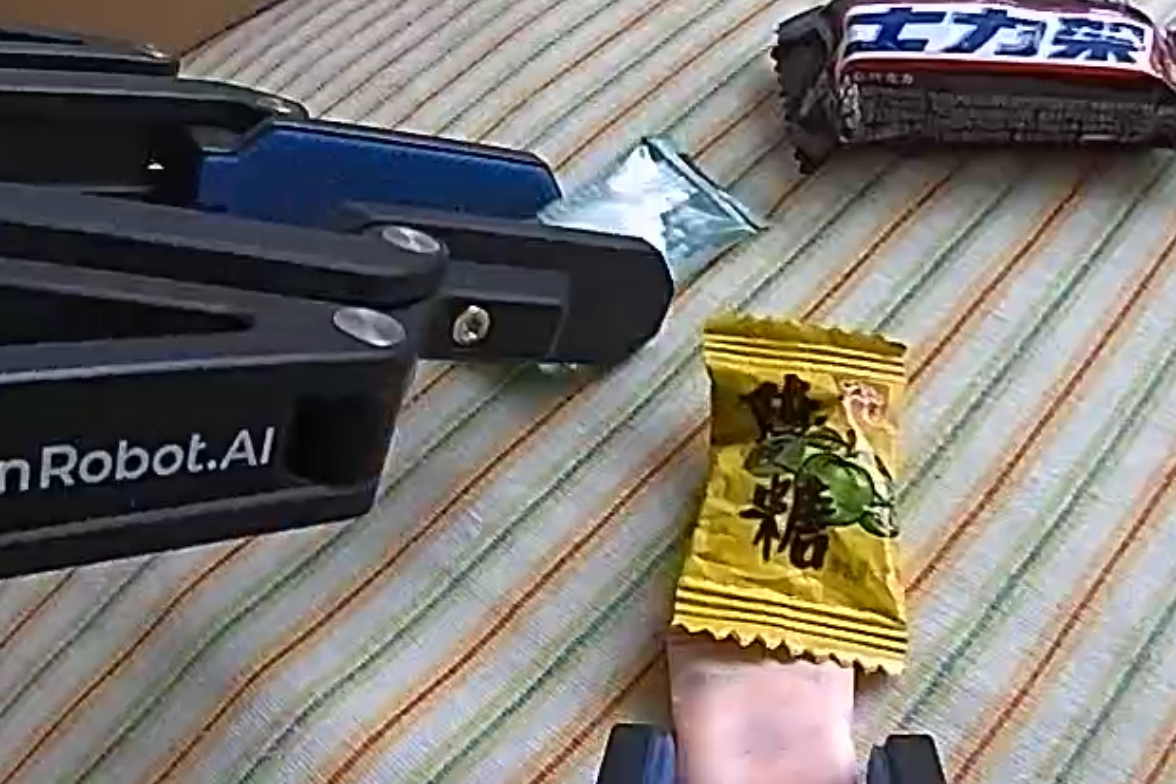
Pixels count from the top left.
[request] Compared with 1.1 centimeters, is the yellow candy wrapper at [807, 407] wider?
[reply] Yes.
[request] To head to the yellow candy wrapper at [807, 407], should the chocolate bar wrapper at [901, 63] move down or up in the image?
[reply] Down.
